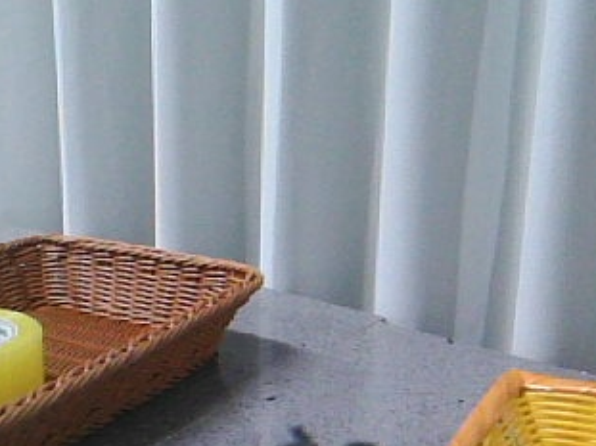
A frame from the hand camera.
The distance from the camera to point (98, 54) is 980 millimeters.
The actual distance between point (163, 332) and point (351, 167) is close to 310 millimeters.
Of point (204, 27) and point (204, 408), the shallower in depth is point (204, 408).
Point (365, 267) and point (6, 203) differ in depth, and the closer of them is point (365, 267).
